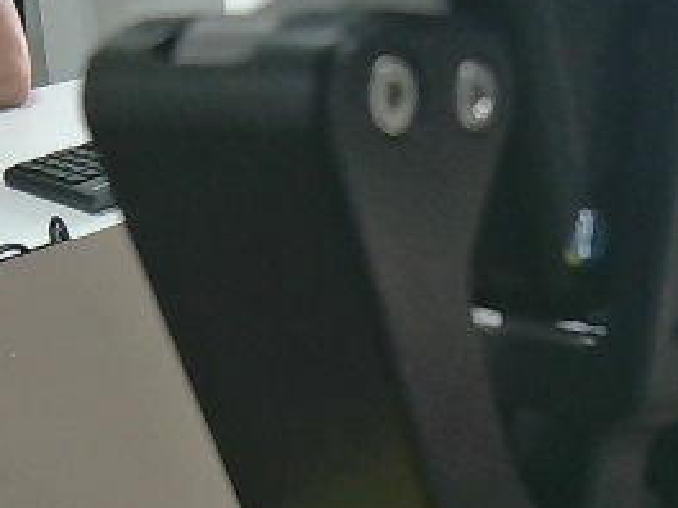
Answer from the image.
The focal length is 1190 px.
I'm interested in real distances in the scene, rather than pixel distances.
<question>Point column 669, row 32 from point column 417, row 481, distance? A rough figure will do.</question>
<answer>around 2 inches</answer>
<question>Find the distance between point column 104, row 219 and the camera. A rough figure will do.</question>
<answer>around 43 inches</answer>
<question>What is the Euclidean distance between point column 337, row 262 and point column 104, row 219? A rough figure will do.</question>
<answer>around 40 inches</answer>
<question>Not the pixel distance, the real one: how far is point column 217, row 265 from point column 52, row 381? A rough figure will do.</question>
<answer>around 20 inches</answer>
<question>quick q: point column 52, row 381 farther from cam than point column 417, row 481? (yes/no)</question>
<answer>yes</answer>
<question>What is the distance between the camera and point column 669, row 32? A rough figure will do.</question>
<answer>around 5 inches</answer>
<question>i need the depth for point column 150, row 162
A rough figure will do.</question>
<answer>around 4 inches</answer>
